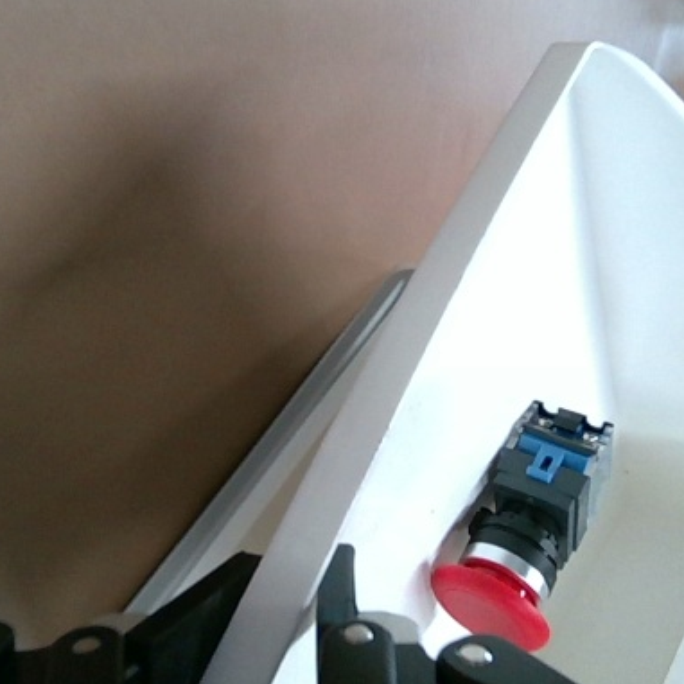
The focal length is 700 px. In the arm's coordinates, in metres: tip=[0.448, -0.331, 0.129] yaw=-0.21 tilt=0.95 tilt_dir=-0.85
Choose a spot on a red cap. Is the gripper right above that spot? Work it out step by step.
Red cap: at (482, 593)
Where the gripper would land: (9, 360)
Offset right in the image ≈ 0.062 m
Offset up in the image ≈ -0.053 m
Image right, in the arm's axes = (cos(yaw), sin(yaw)) = (cos(-0.21), sin(-0.21)) = (0.978, -0.208)
Image up, in the arm's axes = (-sin(yaw), cos(yaw)) = (0.208, 0.978)
Move = offset right × image right + offset up × image up = 0.062 × (0.978, -0.208) + (-0.053) × (0.208, 0.978) = (0.050, -0.065) m
New position = tip + move = (0.448, -0.331) + (0.050, -0.065) = (0.498, -0.396) m
Length of the move = √(0.050² + (-0.065)²) = 0.082 m
Lined up (within 0.02 m)? 0.082 ≥ 0.02, so no
